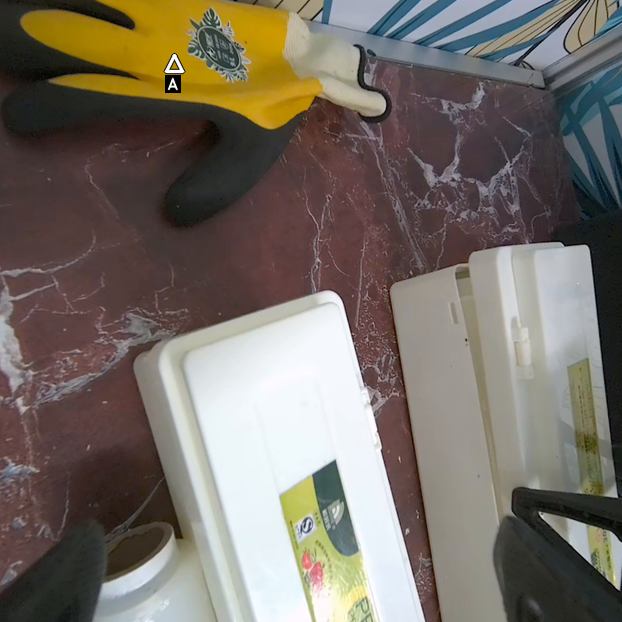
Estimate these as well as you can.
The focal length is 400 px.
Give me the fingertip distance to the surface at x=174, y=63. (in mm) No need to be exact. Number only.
229
